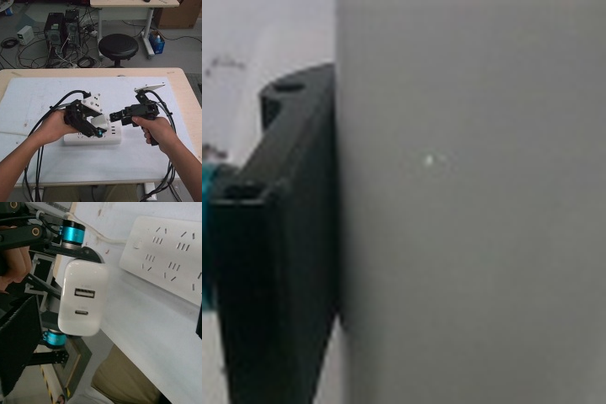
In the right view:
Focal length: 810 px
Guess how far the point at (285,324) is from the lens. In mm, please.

78 millimeters.

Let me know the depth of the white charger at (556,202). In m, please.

0.088 meters.

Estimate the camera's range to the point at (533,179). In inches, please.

3.4 inches.

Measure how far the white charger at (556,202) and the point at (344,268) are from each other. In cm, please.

2.5 centimeters.

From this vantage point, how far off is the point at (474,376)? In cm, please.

9.2 centimeters.

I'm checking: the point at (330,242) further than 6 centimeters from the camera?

Yes.

